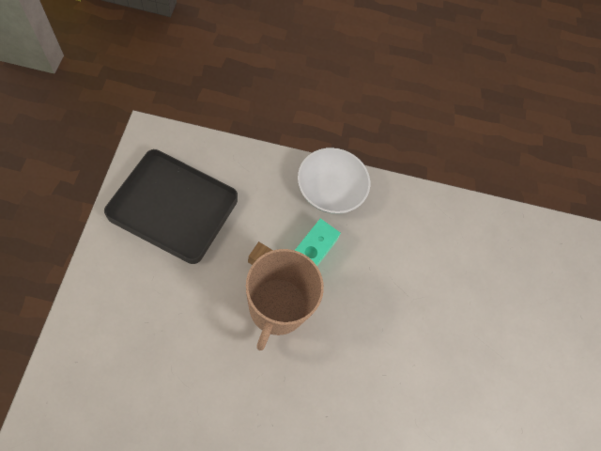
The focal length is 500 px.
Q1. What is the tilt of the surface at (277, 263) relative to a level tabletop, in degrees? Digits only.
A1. 86

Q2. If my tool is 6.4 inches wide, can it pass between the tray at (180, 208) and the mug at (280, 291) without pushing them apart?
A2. No

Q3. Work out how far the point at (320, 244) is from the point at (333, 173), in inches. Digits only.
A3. 5.4

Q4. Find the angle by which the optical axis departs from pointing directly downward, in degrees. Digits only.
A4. 24

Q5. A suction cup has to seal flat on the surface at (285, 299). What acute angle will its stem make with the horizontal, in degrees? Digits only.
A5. 90

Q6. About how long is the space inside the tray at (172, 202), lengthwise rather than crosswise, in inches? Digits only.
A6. 5.9

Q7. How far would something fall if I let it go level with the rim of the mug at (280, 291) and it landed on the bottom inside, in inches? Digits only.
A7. 3.9

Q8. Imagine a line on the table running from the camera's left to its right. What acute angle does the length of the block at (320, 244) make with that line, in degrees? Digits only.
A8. 54

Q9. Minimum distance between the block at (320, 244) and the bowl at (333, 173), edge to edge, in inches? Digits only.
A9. 0.5

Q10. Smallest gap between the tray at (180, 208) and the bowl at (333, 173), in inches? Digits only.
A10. 3.6

